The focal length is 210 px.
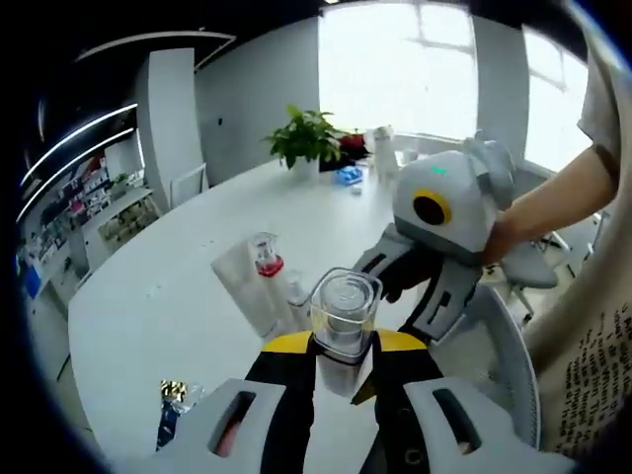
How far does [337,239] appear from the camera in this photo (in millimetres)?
556

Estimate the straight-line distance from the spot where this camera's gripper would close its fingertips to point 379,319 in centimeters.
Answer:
24.8

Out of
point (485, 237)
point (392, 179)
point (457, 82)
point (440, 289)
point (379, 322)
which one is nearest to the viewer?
point (485, 237)

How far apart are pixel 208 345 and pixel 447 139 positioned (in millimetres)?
2367

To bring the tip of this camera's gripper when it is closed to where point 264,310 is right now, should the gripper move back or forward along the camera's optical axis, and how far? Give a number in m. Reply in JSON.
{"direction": "forward", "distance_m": 0.147}

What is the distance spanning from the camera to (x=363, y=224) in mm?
617

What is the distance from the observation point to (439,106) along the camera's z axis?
63.70 inches

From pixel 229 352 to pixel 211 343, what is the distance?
0.144ft

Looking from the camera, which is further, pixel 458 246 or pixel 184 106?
pixel 184 106

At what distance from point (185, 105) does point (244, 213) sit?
2401 millimetres

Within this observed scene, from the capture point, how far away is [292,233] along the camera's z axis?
1.936ft

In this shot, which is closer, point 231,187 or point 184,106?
point 231,187

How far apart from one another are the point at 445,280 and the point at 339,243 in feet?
1.36

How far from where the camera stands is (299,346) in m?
0.09

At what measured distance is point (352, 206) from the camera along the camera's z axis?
72.1 cm

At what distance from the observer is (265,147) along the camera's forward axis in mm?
2464

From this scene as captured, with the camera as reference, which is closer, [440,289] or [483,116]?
[440,289]

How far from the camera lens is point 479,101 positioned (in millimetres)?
1346

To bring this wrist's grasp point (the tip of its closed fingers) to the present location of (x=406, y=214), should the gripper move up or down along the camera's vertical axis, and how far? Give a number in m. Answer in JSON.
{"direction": "up", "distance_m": 0.070}

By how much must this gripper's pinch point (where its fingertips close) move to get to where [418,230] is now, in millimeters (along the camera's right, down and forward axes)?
(62, -59, 20)

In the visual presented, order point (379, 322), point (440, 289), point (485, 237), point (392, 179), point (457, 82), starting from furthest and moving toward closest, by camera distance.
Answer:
point (457, 82)
point (392, 179)
point (379, 322)
point (440, 289)
point (485, 237)

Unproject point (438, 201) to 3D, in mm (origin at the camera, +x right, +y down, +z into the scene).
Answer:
(59, -23, 109)

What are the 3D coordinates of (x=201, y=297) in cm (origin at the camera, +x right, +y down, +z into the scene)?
(-30.1, 12.3, 38.5)

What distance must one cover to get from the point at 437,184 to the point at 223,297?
43.8 cm

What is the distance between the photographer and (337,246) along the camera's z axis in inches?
20.85

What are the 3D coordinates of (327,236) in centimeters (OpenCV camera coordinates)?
(-2.5, -1.6, 56.9)

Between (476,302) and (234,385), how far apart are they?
0.27 metres
